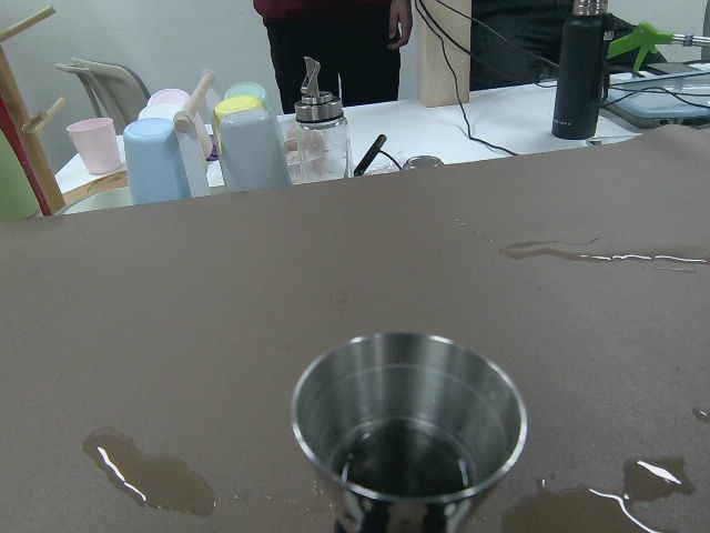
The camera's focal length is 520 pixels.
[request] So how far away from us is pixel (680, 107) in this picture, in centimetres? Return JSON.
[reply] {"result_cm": 87}
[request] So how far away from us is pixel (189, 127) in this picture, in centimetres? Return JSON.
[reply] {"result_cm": 51}
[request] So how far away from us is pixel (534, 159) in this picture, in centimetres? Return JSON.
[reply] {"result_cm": 53}
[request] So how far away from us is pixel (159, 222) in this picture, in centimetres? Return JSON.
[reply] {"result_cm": 47}
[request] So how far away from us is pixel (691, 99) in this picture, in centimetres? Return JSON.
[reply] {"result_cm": 90}
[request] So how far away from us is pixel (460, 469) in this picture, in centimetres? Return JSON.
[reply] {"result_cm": 21}
